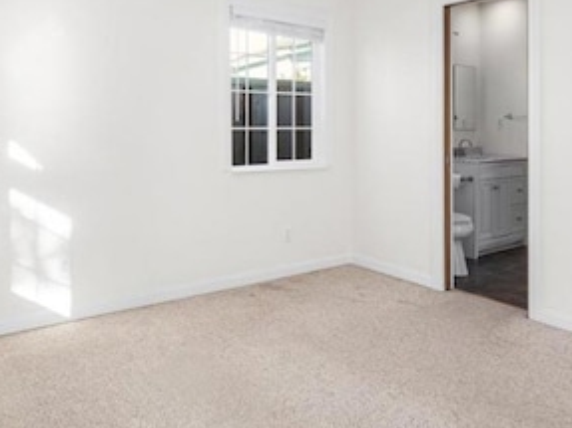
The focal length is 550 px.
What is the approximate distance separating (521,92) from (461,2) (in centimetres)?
206

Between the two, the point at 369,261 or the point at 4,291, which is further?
the point at 369,261

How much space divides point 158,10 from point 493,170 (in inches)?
135

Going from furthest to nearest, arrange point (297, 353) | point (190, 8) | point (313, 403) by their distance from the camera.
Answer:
point (190, 8), point (297, 353), point (313, 403)

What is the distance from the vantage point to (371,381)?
2790 millimetres

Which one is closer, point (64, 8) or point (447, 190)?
point (64, 8)

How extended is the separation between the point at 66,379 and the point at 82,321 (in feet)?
2.70

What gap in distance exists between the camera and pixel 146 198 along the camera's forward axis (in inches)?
151

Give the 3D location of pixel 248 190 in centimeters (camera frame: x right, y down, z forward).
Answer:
(-30, -22, 436)

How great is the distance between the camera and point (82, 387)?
108 inches

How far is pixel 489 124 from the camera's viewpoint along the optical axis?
237 inches

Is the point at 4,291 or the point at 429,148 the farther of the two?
the point at 429,148

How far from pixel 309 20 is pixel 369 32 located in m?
0.56

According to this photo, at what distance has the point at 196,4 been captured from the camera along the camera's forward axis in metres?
3.88

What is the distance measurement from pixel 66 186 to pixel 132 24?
1156mm

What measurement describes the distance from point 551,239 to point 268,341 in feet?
6.18

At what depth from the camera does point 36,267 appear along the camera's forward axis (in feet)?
11.2

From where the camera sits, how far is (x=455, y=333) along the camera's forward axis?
11.2ft

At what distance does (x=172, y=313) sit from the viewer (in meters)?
3.77

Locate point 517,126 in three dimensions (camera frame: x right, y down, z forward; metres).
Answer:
(2.45, -0.96, 5.76)

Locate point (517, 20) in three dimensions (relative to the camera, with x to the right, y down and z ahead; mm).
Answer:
(2450, -2067, 5605)

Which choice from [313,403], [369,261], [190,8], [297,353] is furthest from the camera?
[369,261]

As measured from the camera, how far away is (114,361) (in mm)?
3023
